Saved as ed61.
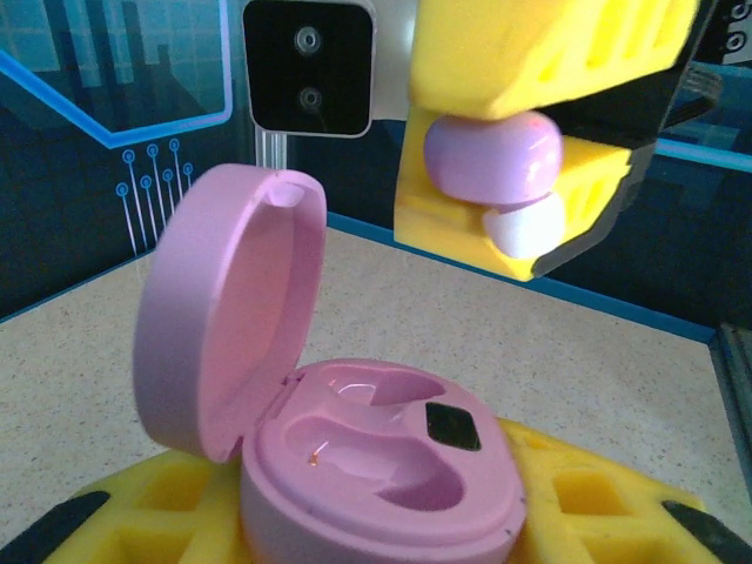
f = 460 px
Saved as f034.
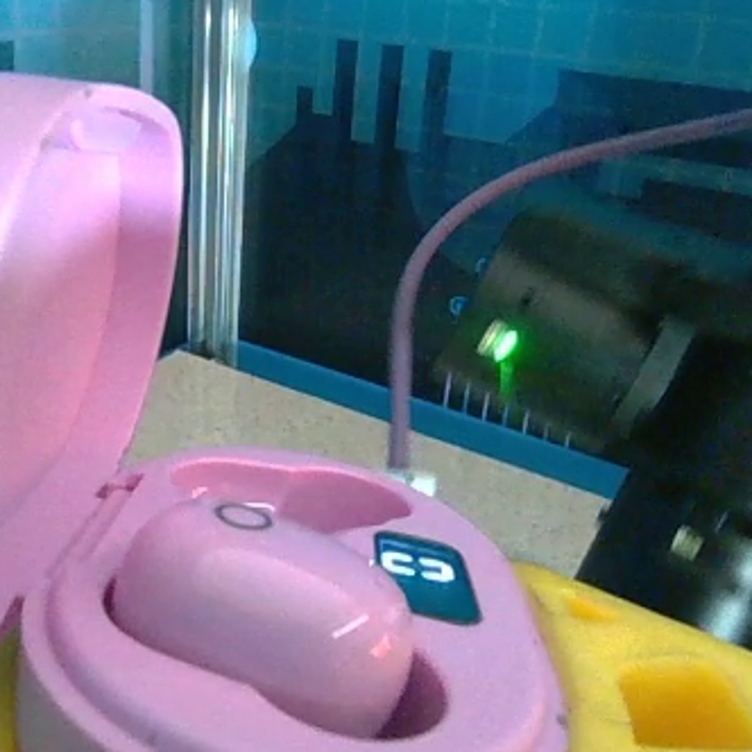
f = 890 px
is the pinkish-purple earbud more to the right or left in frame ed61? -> right
